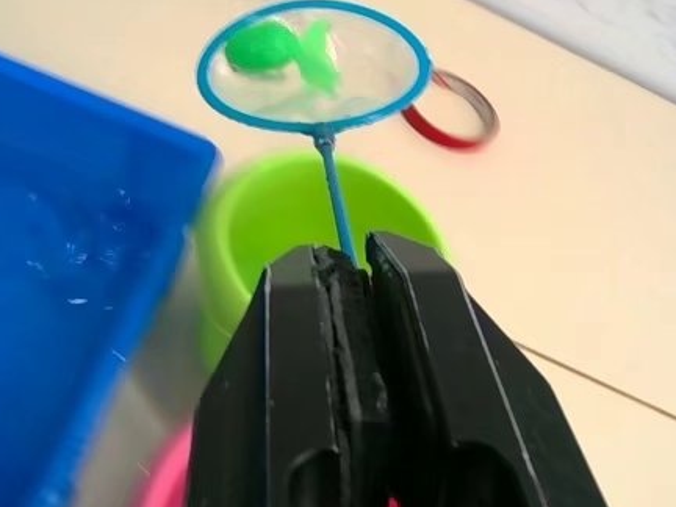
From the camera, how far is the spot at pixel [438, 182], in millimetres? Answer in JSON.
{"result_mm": 437}
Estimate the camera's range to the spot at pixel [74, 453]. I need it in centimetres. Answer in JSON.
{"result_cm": 20.9}
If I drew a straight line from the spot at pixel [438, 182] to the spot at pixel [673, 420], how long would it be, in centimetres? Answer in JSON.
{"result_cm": 21.2}
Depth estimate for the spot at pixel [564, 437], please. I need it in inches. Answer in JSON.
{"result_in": 2.4}
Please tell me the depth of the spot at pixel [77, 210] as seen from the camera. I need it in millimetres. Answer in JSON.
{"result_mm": 309}
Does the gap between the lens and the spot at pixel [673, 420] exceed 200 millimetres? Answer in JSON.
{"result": true}
